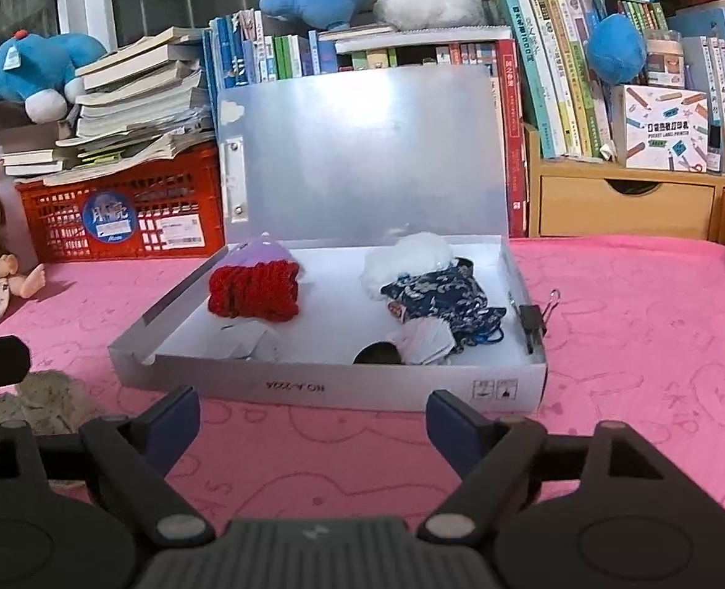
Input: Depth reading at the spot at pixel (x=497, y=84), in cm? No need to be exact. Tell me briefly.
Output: Estimated at 47 cm.
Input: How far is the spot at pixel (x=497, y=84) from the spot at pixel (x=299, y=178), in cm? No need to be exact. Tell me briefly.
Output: approx 26 cm
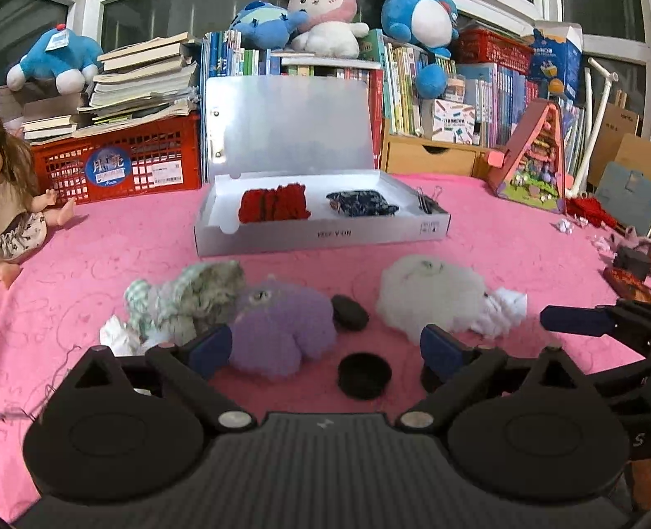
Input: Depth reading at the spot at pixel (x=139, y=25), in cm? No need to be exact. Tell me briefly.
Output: Estimated at 56 cm.
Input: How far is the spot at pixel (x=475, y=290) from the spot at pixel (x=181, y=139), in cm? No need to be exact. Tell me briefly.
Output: approx 52 cm
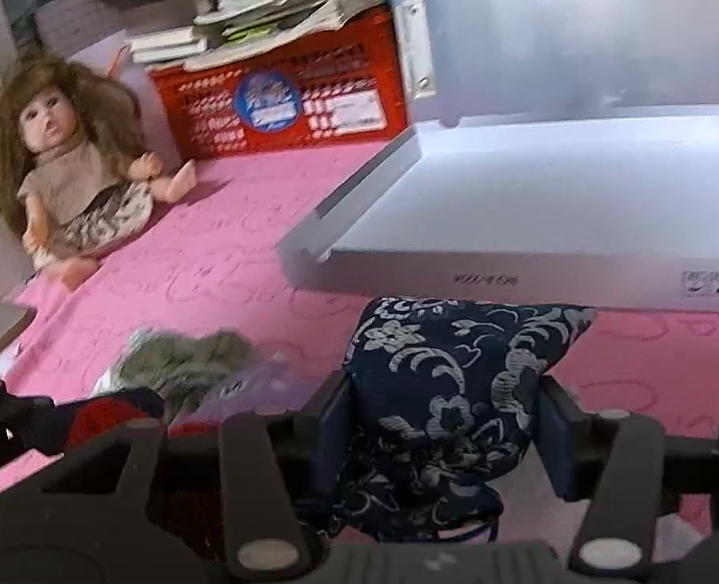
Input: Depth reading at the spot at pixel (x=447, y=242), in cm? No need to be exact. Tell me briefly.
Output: Estimated at 40 cm.
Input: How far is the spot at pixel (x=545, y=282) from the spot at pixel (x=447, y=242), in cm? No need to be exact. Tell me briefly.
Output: approx 11 cm
